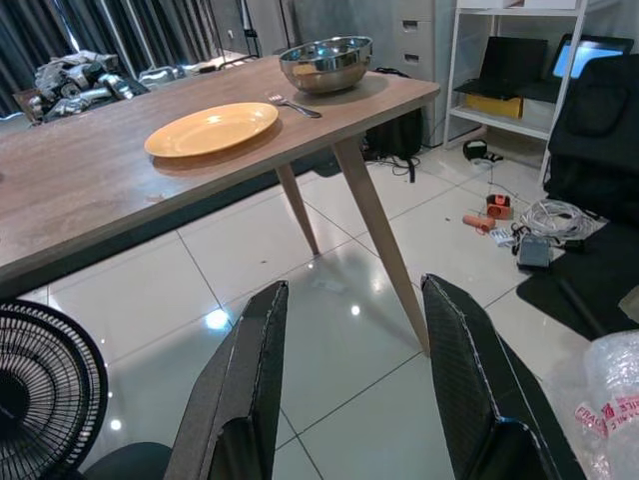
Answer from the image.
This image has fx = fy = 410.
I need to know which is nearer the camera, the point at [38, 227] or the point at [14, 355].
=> The point at [38, 227], it seems.
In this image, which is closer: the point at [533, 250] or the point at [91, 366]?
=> The point at [91, 366], by the look of it.
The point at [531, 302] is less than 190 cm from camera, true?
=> yep
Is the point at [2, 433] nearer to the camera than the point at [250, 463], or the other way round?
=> I'd say the point at [250, 463].
